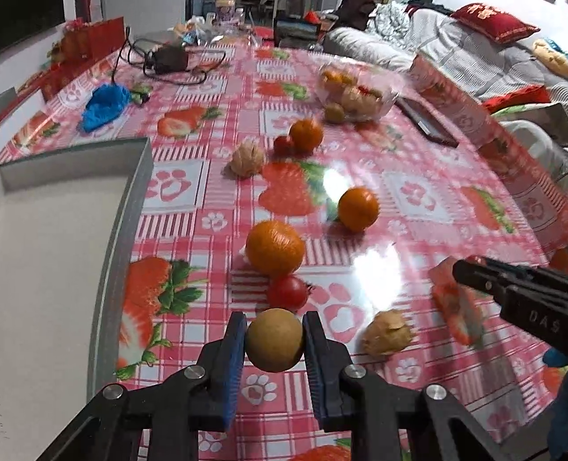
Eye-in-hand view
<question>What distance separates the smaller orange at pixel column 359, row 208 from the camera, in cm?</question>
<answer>about 20 cm</answer>
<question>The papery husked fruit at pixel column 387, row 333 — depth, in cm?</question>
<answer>about 14 cm</answer>
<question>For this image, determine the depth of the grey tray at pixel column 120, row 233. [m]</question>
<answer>about 0.15 m</answer>
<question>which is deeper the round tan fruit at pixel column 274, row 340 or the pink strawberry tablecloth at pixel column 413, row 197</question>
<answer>the pink strawberry tablecloth</answer>
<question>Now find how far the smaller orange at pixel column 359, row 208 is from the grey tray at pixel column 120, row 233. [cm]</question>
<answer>about 17 cm</answer>
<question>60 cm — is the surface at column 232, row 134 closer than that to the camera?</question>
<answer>yes</answer>
